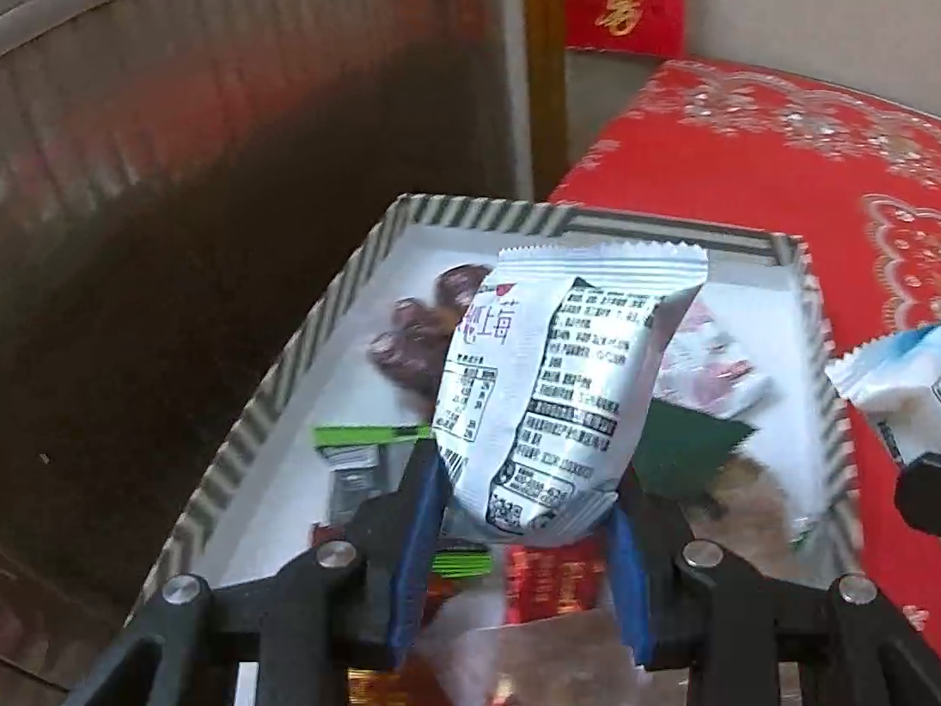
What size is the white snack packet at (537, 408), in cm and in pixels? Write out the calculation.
Physical size ≈ 6.8 cm
Endpoints: (483, 538), (608, 243)
Size in pixels = √((608 - 483)² + (538 - 243)²) = 320 px
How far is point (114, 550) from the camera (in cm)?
26.4
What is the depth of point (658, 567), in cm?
7.7
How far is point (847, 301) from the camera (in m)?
0.260
